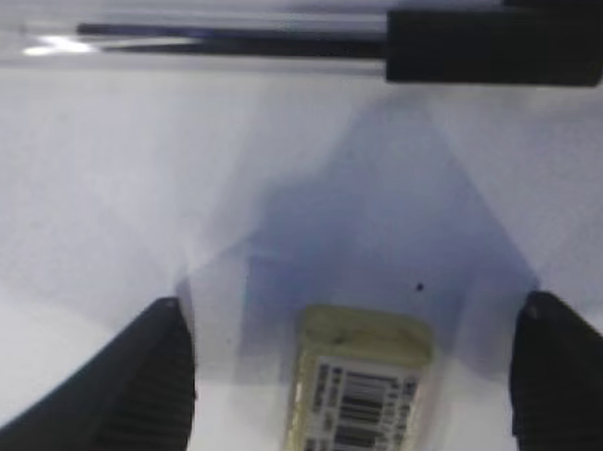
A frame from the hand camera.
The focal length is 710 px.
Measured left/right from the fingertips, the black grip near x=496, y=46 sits 0.020 meters right.
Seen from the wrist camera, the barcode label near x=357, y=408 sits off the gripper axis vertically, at 0.009 meters down.
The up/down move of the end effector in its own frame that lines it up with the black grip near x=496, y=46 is 0.048 meters up.
